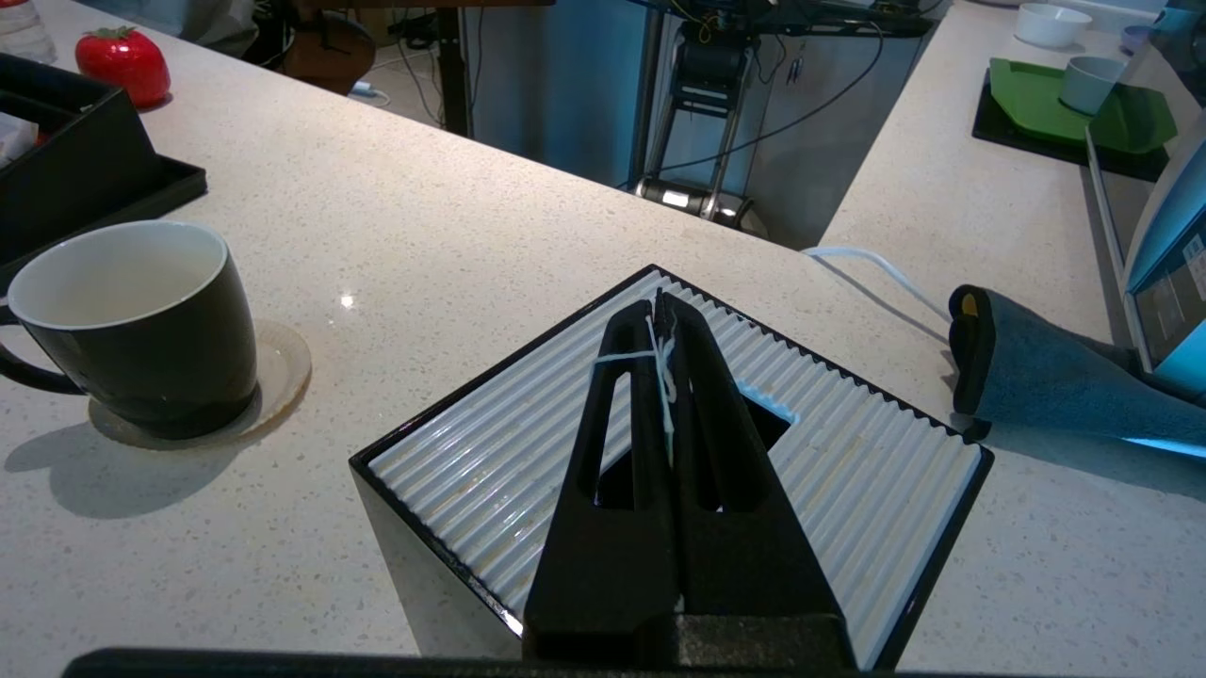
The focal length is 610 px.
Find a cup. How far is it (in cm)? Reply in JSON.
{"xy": [132, 330], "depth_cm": 27.2}
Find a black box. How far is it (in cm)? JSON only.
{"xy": [472, 460], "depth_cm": 16.1}
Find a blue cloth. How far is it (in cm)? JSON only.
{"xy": [1045, 376], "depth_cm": 37.1}
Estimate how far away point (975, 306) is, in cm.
41.3
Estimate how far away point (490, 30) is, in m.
1.727
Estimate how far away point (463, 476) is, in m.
0.158
